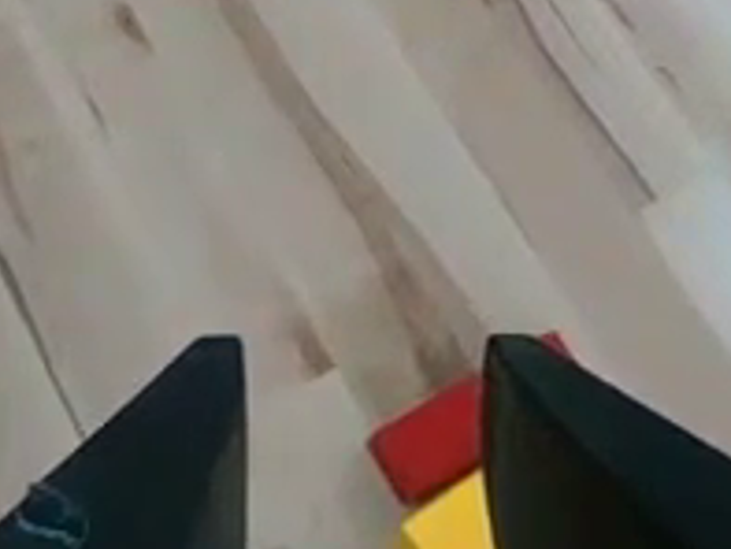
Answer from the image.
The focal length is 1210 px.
- Depth-wise, which is further back, the spot at pixel column 569, row 120 or the spot at pixel column 294, row 469?
- the spot at pixel column 569, row 120
- Give the depth of the spot at pixel column 539, row 313 relative to the camera. Report lengths in centimetres.
- approximately 44.3 centimetres
- Camera-to-spot at pixel column 358, row 16 range in centimetres?
- approximately 47.5 centimetres
- Distance between the spot at pixel column 358, row 16 and the spot at pixel column 243, row 231 please
Report lengths in centimetres.
- approximately 10.6 centimetres
- Give me the range from the camera to the spot at pixel column 139, row 53. Report lengths in centimetres.
- approximately 44.9 centimetres
